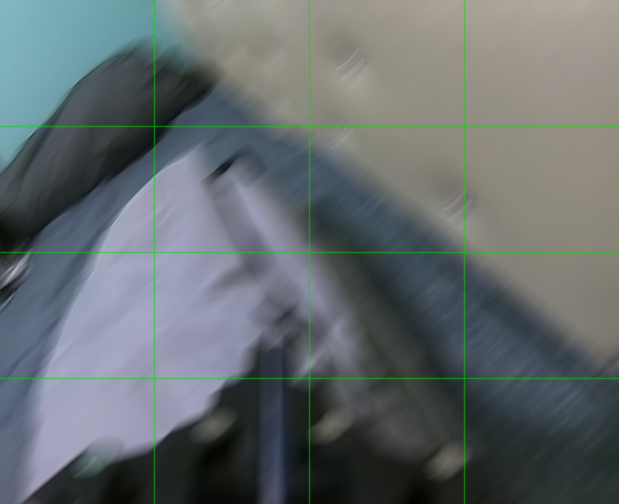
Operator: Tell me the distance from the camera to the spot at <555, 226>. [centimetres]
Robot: That's 16.9 centimetres.
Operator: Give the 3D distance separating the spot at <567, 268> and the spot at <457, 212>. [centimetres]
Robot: About 10.2 centimetres, straight-line.
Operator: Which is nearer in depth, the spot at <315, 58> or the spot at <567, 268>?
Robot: The nearer one is the spot at <567, 268>.
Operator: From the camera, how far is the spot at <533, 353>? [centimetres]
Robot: Roughly 18.7 centimetres from the viewpoint.
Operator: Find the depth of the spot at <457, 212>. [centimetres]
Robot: Its depth is about 26.3 centimetres.
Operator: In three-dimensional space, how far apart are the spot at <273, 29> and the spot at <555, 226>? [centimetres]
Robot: approx 32.7 centimetres
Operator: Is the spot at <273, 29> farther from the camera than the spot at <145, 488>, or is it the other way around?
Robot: The spot at <273, 29> is farther.
